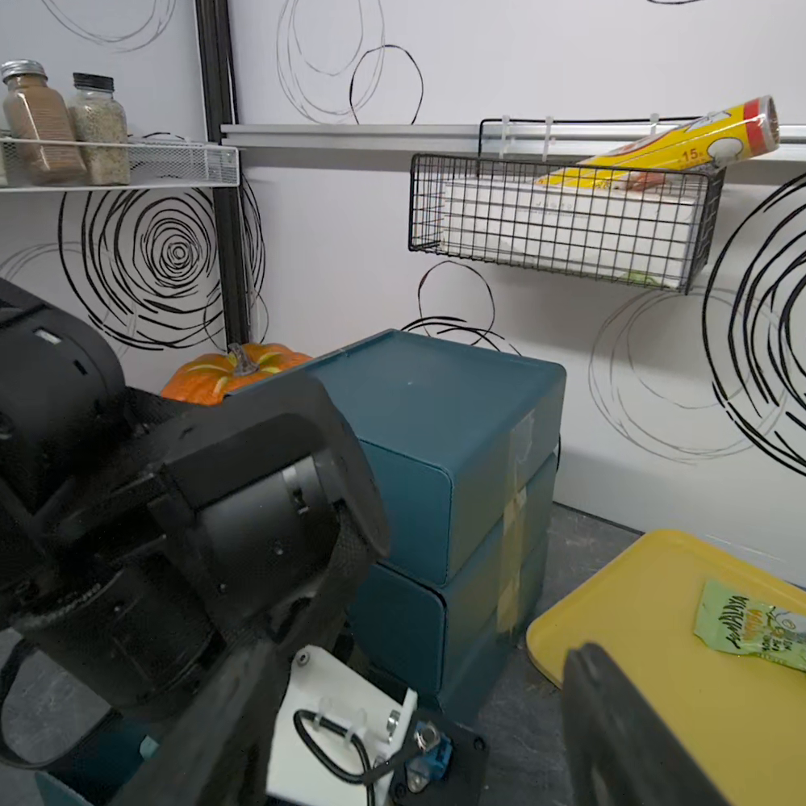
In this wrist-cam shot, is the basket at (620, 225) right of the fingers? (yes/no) Yes.
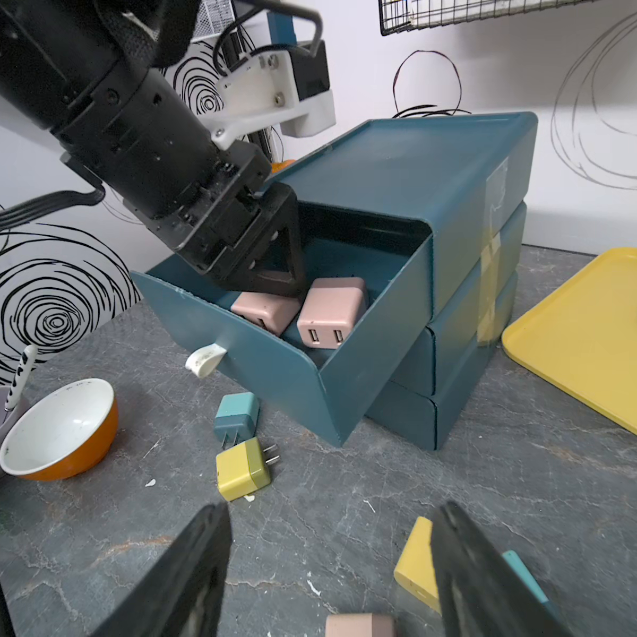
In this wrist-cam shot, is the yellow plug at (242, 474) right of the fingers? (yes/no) No.
